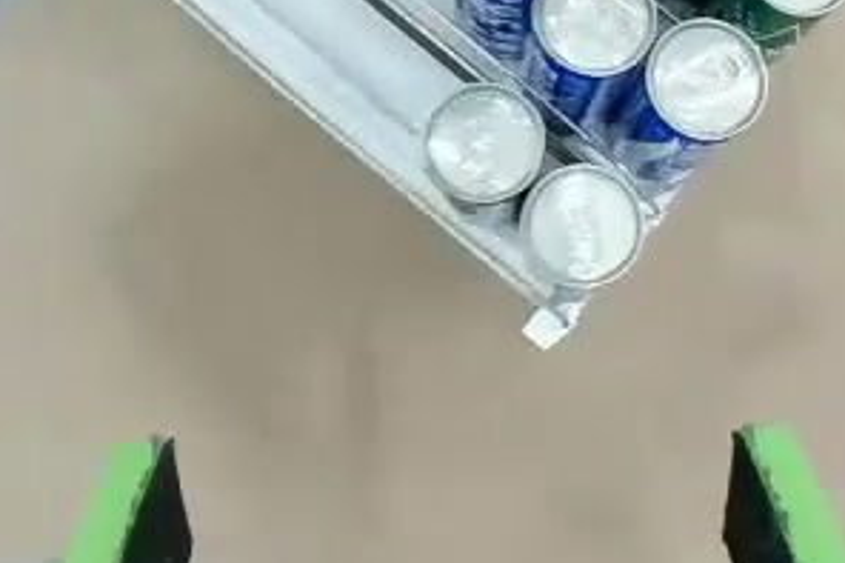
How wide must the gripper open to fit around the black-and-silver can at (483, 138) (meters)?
0.051 m.
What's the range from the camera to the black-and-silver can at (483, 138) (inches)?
17.2 in.
